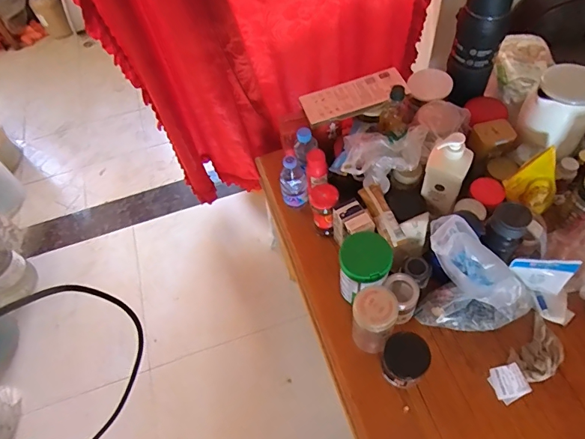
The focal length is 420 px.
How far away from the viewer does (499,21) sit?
898mm

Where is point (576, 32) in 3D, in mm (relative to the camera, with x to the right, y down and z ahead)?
(991, -652, 1430)

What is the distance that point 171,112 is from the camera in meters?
1.354

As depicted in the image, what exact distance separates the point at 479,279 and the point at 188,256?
117.4cm

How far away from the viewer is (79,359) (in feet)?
5.052

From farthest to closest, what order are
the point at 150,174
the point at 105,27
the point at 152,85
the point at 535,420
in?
1. the point at 150,174
2. the point at 152,85
3. the point at 105,27
4. the point at 535,420

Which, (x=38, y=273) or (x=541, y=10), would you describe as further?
(x=38, y=273)

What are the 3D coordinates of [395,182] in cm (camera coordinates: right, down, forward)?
(23.5, -8.5, 95.4)

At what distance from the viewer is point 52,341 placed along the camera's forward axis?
1.502m

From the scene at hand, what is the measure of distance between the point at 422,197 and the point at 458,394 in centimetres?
40.7

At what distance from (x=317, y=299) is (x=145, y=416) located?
71.7cm

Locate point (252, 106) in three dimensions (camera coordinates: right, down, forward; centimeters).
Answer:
(-12.9, -36.1, 135.3)

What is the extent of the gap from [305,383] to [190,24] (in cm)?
108.5

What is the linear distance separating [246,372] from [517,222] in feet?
3.146

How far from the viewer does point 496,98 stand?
106.7 centimetres

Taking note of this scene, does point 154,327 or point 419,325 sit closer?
point 419,325

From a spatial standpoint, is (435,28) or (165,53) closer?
(165,53)

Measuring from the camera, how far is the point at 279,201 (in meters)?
1.115

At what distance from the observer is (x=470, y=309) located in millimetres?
817

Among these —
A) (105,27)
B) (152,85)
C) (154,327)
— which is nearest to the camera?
(105,27)

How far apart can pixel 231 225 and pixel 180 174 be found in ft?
1.105

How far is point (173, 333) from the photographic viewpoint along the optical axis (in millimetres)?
1467

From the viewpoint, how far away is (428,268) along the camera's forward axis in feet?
2.799
